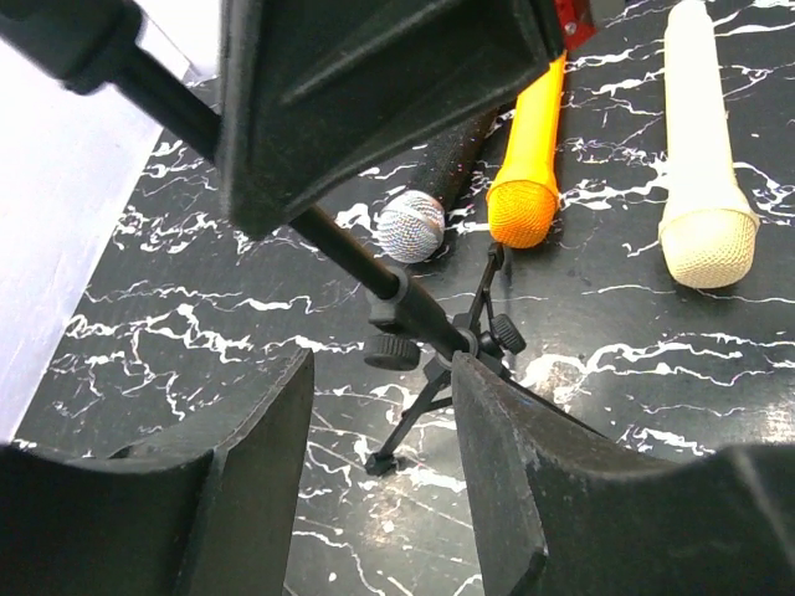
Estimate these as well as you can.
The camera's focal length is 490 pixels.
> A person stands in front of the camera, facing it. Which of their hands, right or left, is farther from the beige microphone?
right
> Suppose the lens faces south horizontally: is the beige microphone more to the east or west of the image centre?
west
